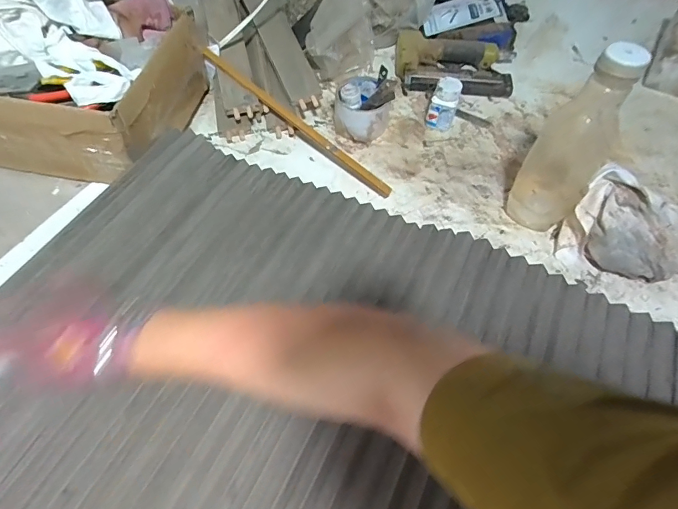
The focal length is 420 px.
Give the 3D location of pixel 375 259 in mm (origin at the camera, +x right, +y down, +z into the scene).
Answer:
(39, 6, 452)

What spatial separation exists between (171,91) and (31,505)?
499mm

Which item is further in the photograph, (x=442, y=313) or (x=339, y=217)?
(x=339, y=217)

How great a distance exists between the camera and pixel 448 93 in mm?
621

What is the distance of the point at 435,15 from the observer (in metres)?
0.799

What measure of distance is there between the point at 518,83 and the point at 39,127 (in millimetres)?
748

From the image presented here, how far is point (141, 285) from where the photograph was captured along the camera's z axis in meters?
0.405

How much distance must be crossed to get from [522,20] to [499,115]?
320 mm

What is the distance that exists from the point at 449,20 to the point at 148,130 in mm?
597

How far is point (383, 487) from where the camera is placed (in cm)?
32.3

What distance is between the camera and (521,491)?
0.607 feet

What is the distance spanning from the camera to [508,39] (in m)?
0.789

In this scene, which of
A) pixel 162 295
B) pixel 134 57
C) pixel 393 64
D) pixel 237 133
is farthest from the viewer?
pixel 393 64

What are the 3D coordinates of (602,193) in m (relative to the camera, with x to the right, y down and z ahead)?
(0.317, -0.074, 0.518)

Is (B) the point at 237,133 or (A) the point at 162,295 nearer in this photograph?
(A) the point at 162,295

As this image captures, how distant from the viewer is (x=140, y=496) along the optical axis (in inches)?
12.56

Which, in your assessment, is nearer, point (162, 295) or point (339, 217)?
point (162, 295)

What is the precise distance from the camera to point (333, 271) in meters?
0.443

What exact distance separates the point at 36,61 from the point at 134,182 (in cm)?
21.5

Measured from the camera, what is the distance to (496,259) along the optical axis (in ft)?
1.517

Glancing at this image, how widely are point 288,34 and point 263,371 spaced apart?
603mm

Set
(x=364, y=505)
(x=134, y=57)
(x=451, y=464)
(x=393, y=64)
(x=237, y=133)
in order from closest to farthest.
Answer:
1. (x=451, y=464)
2. (x=364, y=505)
3. (x=134, y=57)
4. (x=237, y=133)
5. (x=393, y=64)

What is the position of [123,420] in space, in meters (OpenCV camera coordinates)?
(-0.183, 0.140, 0.348)
